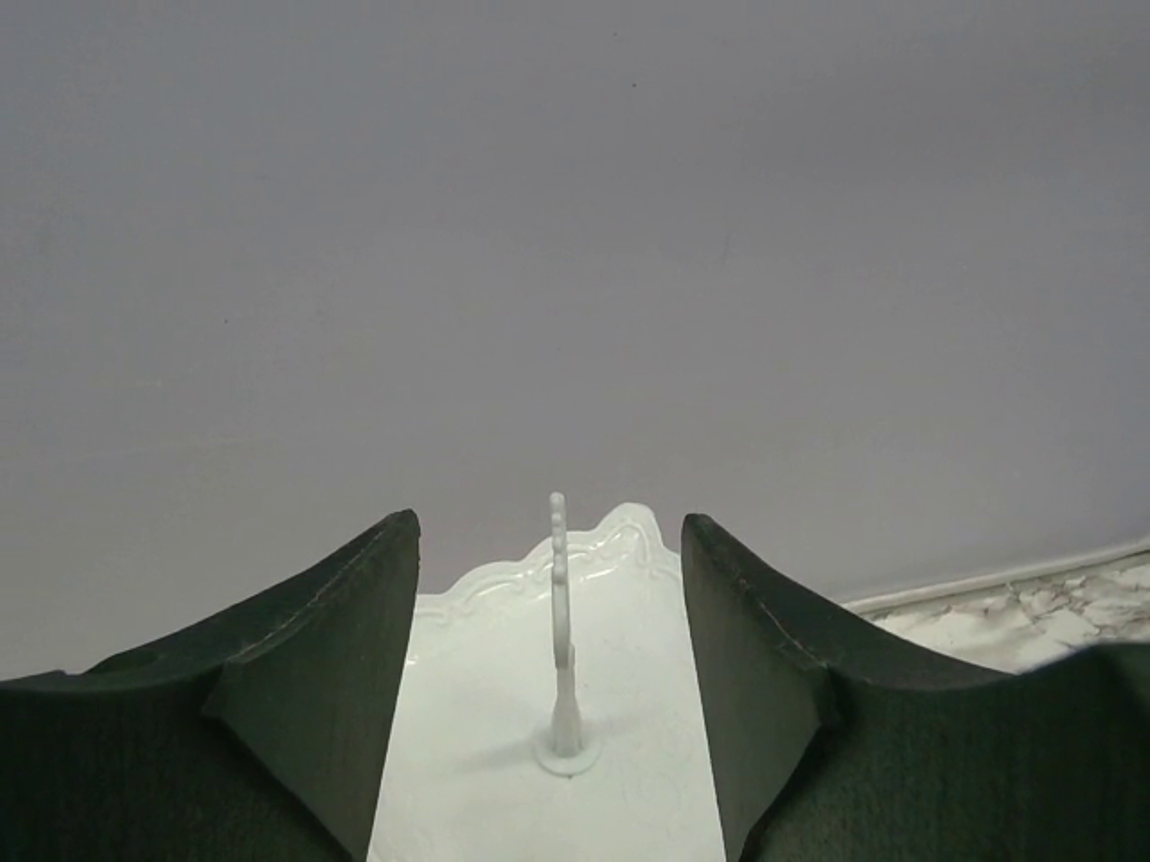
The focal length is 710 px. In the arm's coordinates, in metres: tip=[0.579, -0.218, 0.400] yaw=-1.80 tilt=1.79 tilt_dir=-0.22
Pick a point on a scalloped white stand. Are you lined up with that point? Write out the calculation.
Scalloped white stand: at (469, 798)
Going straight down, the gripper lands at: (539, 801)
Offset right in the image ≈ -0.023 m
Offset up in the image ≈ 0.000 m
Image right, in the arm's axes = (cos(yaw), sin(yaw)) = (cos(-1.80), sin(-1.80)) = (-0.227, -0.974)
Image up, in the arm's axes = (-sin(yaw), cos(yaw)) = (0.974, -0.227)
Move = offset right * image right + offset up * image up = -0.023 * (-0.227, -0.974) + 0.000 * (0.974, -0.227) = (0.005, 0.022) m
Target = tip + move = (0.579, -0.218) + (0.005, 0.022) = (0.584, -0.196) m
Length of the move = sqrt(0.005^2 + 0.022^2) = 0.023 m
Lined up (within 0.02 m)? 0.023 >= 0.02, so no
